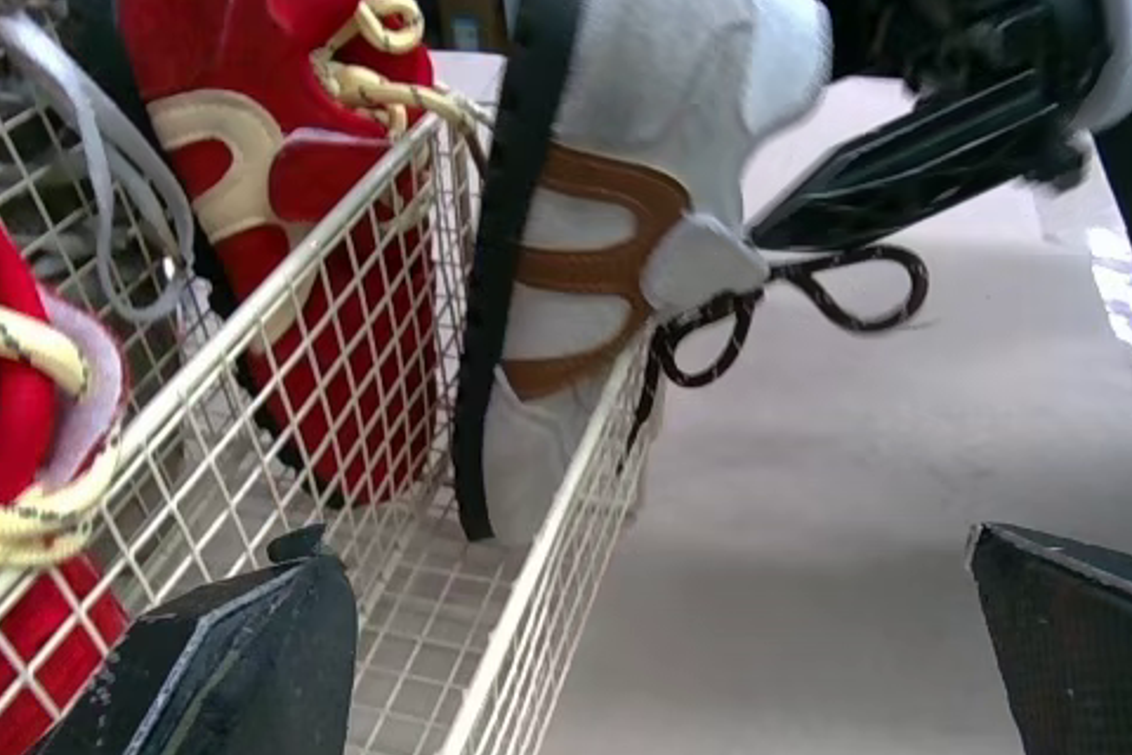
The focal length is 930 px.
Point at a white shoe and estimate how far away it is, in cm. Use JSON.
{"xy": [661, 64], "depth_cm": 17.4}
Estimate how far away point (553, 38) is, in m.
0.172
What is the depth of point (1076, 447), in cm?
35.8
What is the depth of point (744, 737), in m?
0.268
